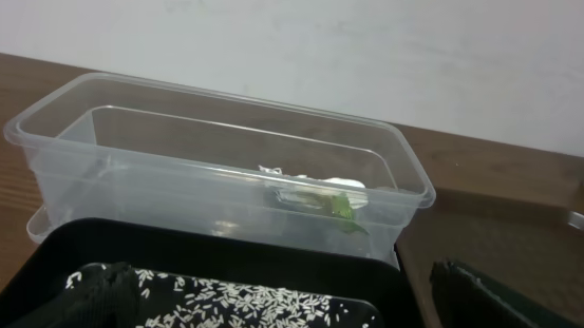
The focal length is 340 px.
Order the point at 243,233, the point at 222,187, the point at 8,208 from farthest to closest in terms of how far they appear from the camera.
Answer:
the point at 8,208, the point at 243,233, the point at 222,187

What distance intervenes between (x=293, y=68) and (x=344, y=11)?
0.119 metres

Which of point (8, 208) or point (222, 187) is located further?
point (8, 208)

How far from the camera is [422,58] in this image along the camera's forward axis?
0.561m

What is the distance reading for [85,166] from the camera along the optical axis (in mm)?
234

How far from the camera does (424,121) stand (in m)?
0.623

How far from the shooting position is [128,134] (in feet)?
1.158

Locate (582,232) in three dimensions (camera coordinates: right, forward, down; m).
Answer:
(0.362, 0.436, 0.086)

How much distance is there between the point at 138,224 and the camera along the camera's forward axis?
0.253 meters

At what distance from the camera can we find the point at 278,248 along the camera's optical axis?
0.263 m

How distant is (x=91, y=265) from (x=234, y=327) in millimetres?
122

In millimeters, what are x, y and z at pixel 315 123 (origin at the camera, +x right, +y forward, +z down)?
(24, 355, -42)

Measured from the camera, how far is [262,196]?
25.0 centimetres

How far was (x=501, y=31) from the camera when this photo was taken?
539 mm

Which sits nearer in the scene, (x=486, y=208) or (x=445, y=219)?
(x=445, y=219)

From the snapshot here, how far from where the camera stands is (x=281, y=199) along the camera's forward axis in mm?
252

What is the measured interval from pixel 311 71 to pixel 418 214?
29.7 cm

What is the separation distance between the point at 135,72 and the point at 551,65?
695 mm

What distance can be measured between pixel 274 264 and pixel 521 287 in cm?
24.9

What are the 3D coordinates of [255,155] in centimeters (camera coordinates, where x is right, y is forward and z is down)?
(-4.0, 37.2, -0.9)

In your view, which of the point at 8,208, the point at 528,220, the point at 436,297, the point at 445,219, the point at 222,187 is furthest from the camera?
the point at 528,220

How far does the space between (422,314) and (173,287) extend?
18.3cm
